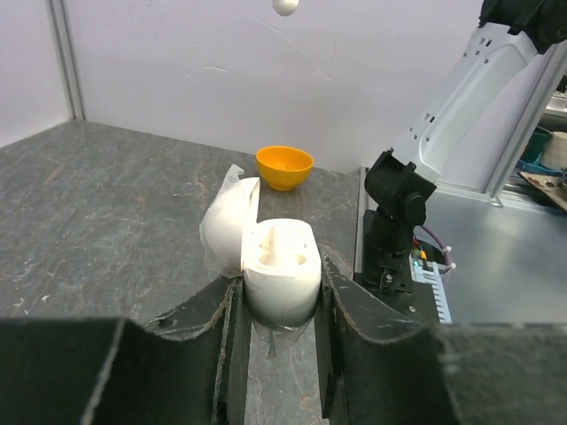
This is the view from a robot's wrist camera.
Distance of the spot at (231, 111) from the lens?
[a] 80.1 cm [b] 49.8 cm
a
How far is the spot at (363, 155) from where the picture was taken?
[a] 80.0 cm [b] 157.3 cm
a
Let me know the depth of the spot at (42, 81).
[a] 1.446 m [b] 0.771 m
b
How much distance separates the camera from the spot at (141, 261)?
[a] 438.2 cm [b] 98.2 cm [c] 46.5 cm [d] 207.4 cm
c
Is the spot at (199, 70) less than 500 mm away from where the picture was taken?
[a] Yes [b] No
b
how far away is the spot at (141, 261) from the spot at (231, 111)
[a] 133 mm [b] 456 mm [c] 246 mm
b
